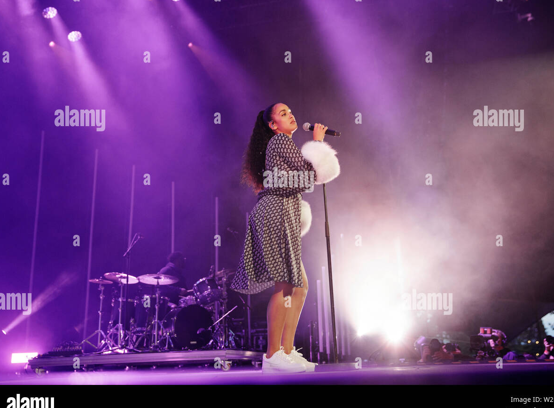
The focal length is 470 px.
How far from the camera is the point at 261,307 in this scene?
6.63m

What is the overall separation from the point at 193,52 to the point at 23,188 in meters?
2.95

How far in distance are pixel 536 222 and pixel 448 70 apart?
216 cm

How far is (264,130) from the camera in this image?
3065 millimetres

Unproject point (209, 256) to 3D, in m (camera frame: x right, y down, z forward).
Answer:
(-1.01, 0.79, 7.16)

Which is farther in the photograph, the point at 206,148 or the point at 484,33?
the point at 206,148

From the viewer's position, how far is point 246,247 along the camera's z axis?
2813 mm

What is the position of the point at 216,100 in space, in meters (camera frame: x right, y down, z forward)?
(-0.85, -1.47, 6.68)

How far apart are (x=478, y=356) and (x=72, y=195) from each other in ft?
18.4

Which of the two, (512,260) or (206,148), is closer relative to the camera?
(512,260)

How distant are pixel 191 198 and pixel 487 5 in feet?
15.7

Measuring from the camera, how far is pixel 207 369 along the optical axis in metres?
4.09

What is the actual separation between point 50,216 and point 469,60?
19.4 feet

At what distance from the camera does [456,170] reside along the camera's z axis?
5.97m

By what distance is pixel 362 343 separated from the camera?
6.29 m

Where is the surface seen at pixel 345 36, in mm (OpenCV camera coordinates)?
(894, -2194, 6166)

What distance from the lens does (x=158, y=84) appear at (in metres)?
6.69

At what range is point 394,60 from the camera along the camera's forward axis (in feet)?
19.8

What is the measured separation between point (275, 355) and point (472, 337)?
132 inches

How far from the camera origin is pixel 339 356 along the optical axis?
232 inches
